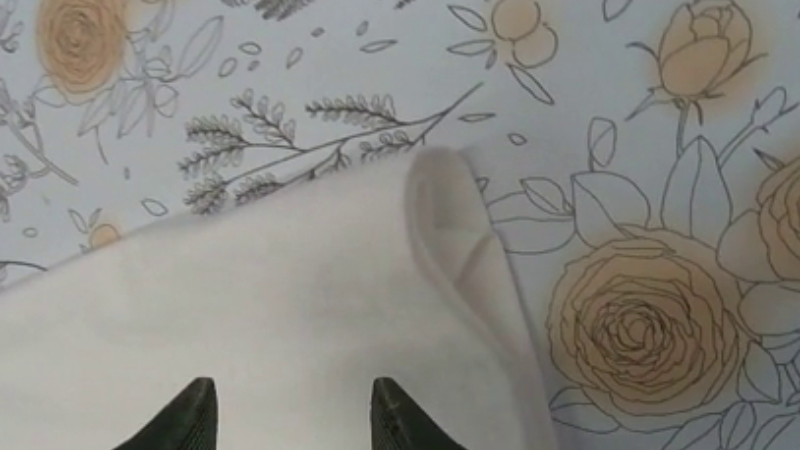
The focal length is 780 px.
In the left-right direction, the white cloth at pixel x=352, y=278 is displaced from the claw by 14 mm right.
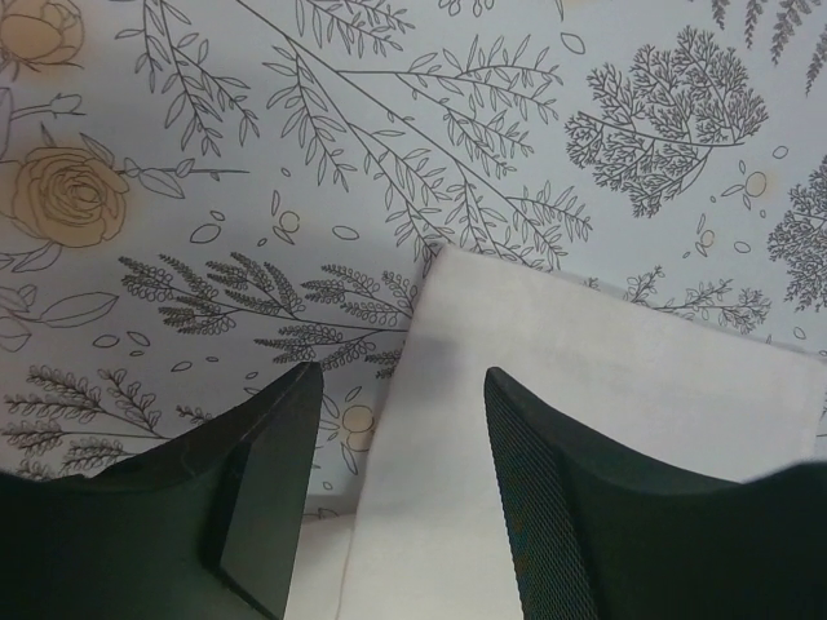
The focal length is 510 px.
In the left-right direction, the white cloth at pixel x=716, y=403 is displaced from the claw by 127 mm right.
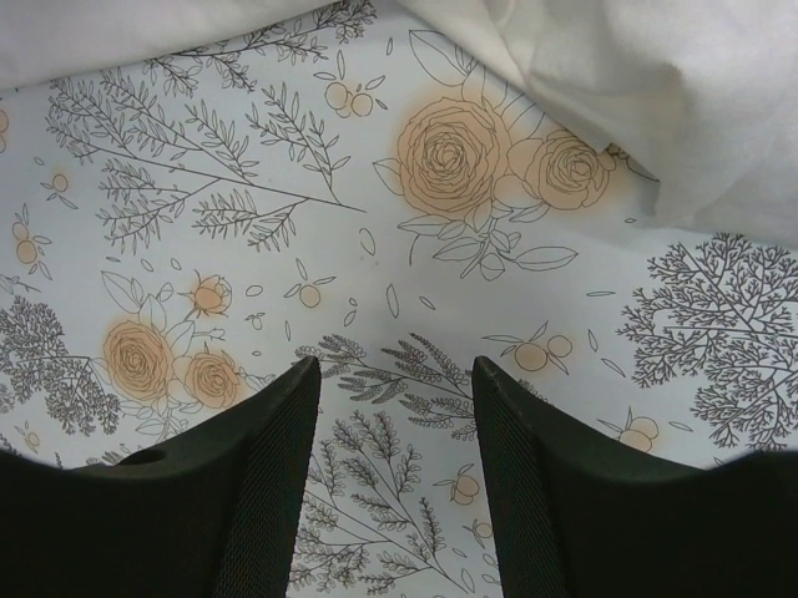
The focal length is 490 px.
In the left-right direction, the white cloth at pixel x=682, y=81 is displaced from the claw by 56 mm right.
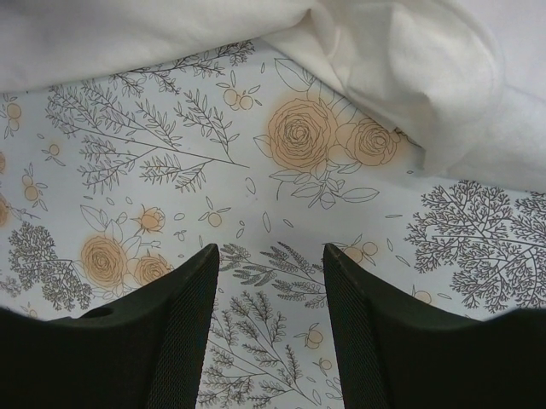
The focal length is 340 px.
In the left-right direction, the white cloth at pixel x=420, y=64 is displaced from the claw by 54 mm right.
